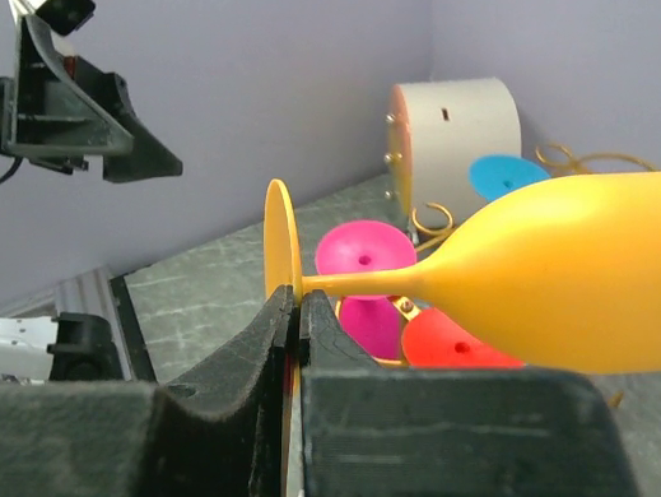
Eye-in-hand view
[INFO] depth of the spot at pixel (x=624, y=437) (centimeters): 60.4
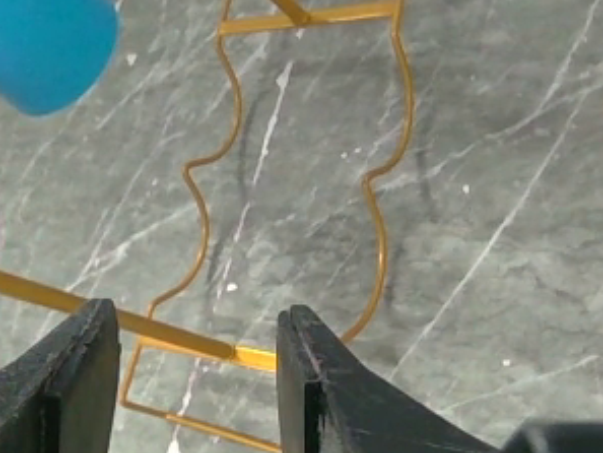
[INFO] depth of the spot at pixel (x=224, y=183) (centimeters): 60.0
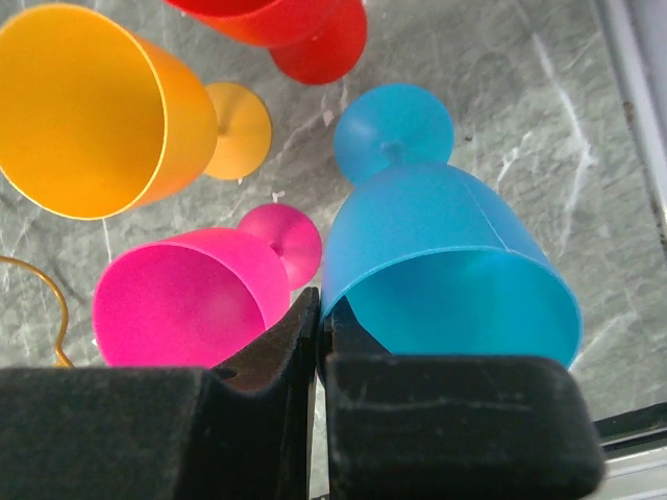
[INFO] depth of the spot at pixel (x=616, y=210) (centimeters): 30.5
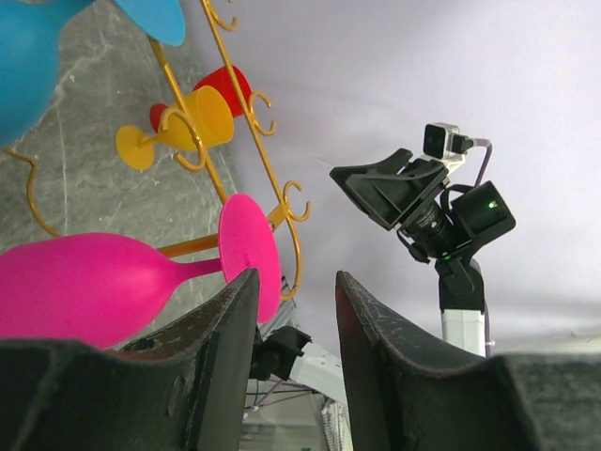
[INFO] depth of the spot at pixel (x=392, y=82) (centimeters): 72.7
